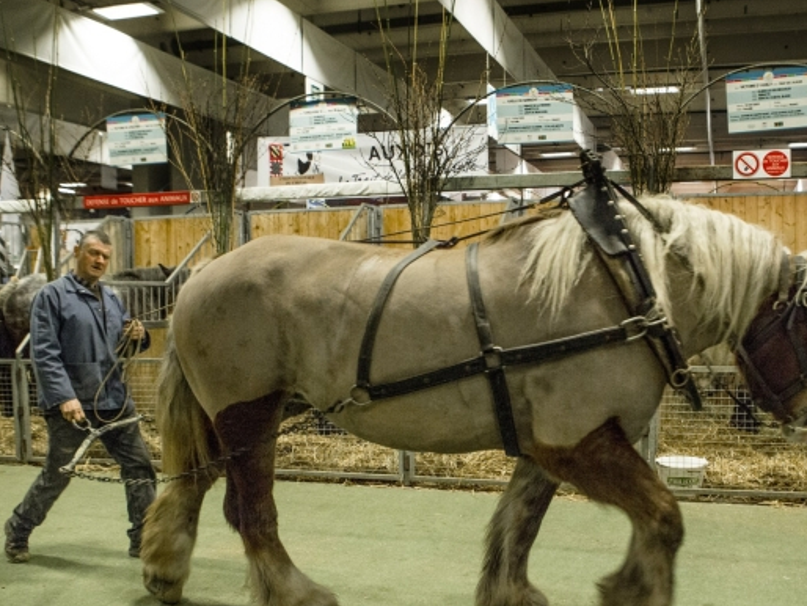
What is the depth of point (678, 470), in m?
4.66
